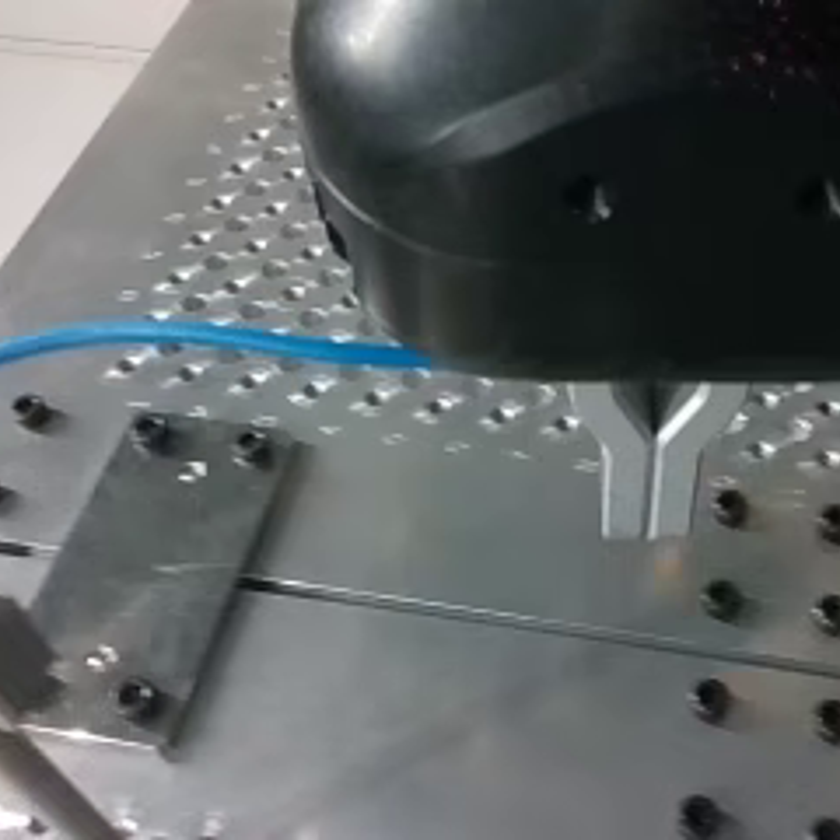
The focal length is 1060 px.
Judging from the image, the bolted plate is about 95 millimeters long.
